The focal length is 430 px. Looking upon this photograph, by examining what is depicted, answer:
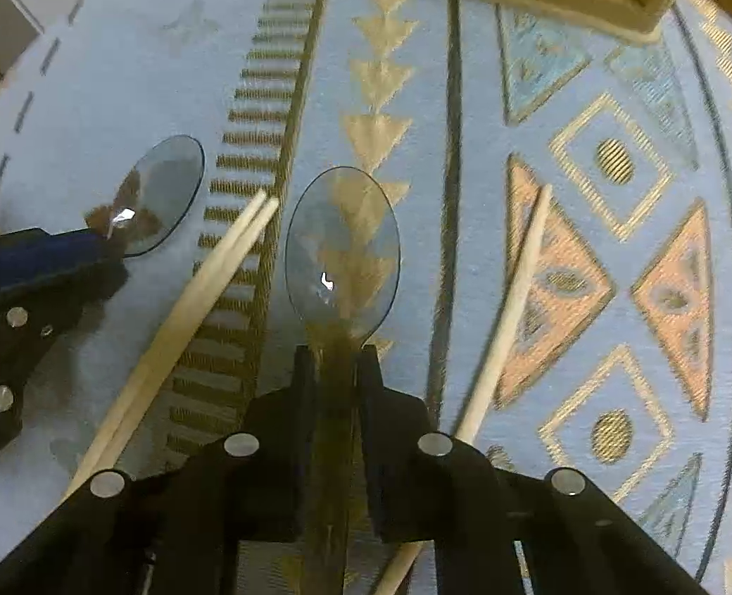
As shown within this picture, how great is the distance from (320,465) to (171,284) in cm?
8.5

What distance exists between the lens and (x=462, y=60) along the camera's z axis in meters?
0.158

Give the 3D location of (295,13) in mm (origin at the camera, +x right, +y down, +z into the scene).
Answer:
(-31, -132, 169)

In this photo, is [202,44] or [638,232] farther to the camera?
[202,44]

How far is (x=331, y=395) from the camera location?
139 mm

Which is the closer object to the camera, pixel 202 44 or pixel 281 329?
pixel 281 329

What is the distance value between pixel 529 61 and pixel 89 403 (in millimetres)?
231

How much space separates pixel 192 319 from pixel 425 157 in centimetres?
10.3

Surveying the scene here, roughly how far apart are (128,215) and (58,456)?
110 millimetres

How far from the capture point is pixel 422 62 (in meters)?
0.159

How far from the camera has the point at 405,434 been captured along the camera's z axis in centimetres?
8.6

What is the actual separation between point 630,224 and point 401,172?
0.299 feet

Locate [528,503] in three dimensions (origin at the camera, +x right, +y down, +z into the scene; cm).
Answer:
(3.0, 3.7, 6.8)

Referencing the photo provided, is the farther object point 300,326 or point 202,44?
point 202,44

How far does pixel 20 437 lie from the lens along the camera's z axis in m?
0.145

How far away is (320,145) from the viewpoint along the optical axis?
0.511 feet

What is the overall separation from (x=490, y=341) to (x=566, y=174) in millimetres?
69

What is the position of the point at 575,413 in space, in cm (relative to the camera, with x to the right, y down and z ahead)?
(7.2, 4.1, 13.3)

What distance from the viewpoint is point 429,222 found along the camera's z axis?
14.8cm

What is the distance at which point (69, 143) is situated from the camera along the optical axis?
0.168 m

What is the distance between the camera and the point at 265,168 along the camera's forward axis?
0.512ft
